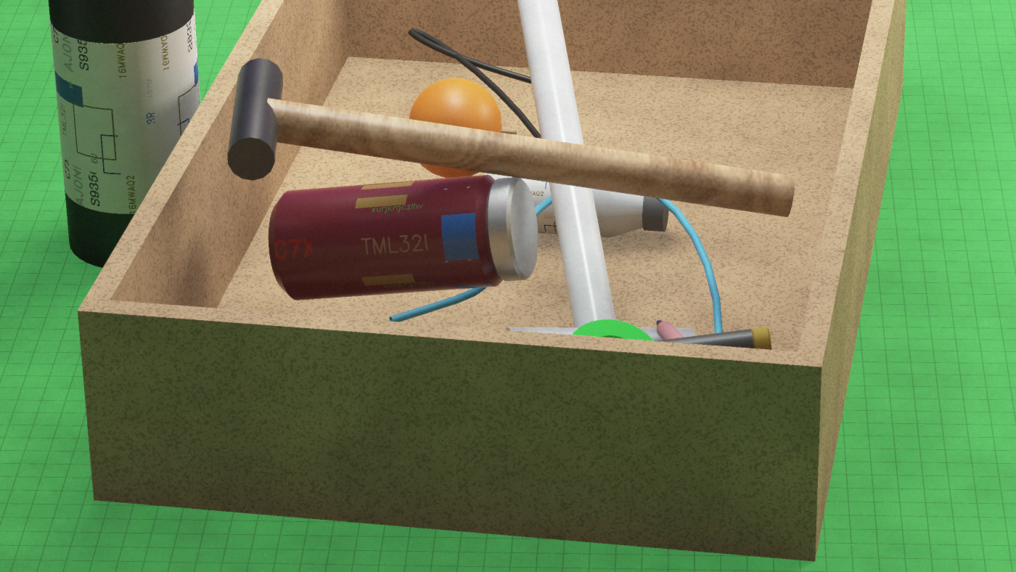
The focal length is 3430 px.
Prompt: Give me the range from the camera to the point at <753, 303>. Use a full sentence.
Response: The distance between the lens and the point at <753, 303> is 2.08m.

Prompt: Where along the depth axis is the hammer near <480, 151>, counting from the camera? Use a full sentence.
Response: From the viewpoint of this photo, the hammer near <480, 151> is 1.98m away.

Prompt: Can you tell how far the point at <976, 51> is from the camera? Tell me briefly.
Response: The camera is separated from the point at <976, 51> by 2.40m.

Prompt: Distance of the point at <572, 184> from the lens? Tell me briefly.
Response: The depth of the point at <572, 184> is 1.99m.

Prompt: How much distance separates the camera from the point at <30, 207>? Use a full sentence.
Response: The z-distance from the camera to the point at <30, 207> is 2.21m.

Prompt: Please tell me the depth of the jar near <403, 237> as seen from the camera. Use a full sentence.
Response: By my estimate, the jar near <403, 237> is 1.98m from the camera.

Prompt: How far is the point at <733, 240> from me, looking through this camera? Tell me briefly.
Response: The camera is separated from the point at <733, 240> by 2.15m.

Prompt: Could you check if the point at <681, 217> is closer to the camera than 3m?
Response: yes

